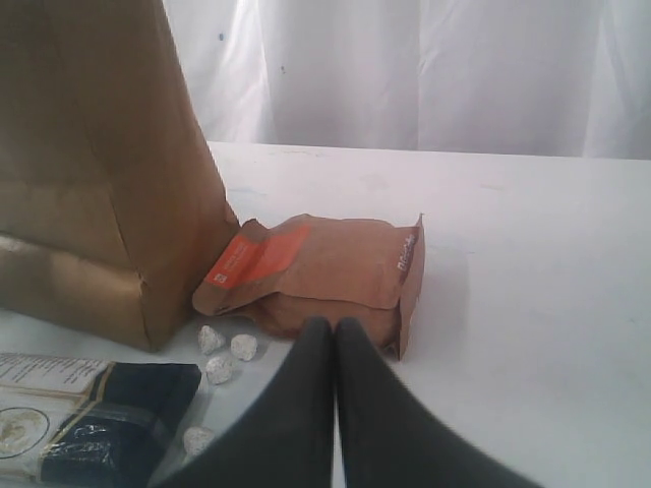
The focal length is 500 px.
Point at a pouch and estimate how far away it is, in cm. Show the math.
Location: (315, 269)
Endpoints: (225, 250), (421, 289)
Apparent span = sqrt((421 - 225)**2 + (289 - 250)**2) = 200 px
Physical span ~ 17.3 cm
Distance from the camera = focal length * physical span / apparent span = 500 * 17.3 / 200 = 43.2 cm
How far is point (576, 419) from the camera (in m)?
0.321
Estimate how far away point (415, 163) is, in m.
0.688
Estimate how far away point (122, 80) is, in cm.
31.2
